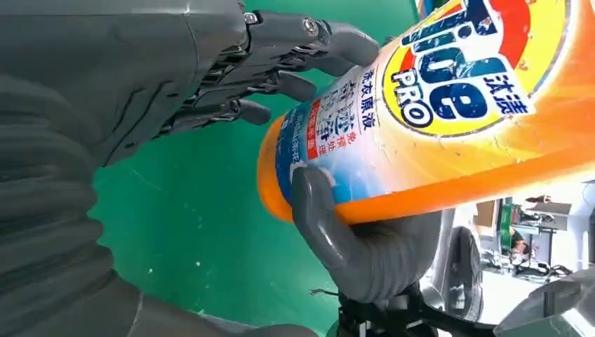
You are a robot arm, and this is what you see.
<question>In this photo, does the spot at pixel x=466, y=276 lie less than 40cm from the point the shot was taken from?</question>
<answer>No.</answer>
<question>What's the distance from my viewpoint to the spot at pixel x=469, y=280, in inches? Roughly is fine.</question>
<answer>23in.</answer>
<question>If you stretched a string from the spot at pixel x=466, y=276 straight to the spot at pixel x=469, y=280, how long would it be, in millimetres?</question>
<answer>9mm.</answer>
